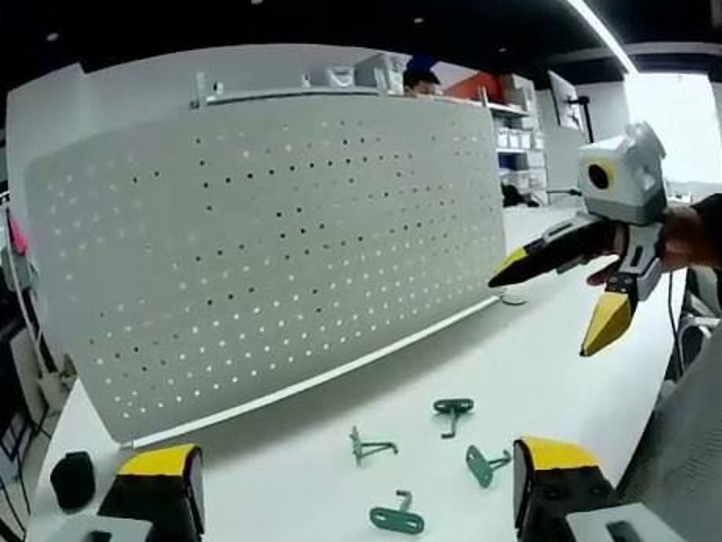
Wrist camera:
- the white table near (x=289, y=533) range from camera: 8.2 in
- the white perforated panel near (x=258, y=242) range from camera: 14.5 in
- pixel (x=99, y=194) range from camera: 10.4 in
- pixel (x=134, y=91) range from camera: 80.1 in
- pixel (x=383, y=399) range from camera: 15.0 in
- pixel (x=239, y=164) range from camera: 13.5 in
